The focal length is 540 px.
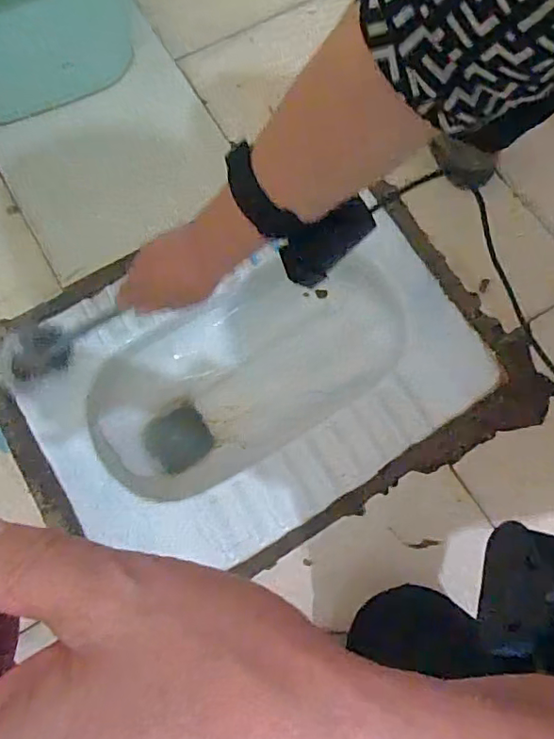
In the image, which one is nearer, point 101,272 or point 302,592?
point 302,592

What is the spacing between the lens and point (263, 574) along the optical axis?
2.007ft

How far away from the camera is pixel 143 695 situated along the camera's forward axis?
3.94 inches

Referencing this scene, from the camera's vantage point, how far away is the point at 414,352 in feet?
2.342

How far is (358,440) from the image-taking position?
66.5cm

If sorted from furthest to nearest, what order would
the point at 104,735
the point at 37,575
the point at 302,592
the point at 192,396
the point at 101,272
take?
the point at 192,396 → the point at 101,272 → the point at 302,592 → the point at 37,575 → the point at 104,735

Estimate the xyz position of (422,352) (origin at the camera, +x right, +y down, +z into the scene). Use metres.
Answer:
(0.191, -0.023, 0.708)

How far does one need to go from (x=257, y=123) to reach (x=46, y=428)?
513 millimetres

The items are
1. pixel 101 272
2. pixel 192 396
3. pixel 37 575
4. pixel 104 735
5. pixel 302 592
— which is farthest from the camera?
pixel 192 396

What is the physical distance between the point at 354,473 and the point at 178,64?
0.650 m

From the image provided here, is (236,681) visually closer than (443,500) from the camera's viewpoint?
Yes

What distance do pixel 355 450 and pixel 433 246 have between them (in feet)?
0.954

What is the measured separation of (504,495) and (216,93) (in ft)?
2.213

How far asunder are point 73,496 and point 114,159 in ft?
1.574

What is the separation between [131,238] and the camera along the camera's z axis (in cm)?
75.2

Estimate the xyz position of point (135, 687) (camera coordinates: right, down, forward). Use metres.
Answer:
(-0.026, 0.059, 0.101)

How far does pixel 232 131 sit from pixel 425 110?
1.862 feet

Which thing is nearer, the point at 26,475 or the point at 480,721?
the point at 480,721

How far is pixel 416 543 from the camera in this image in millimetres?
625

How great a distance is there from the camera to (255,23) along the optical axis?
0.840 metres

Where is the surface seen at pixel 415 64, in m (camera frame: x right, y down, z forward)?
(0.063, -0.139, 0.246)

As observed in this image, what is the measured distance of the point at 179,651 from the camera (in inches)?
4.09

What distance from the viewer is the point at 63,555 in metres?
0.123
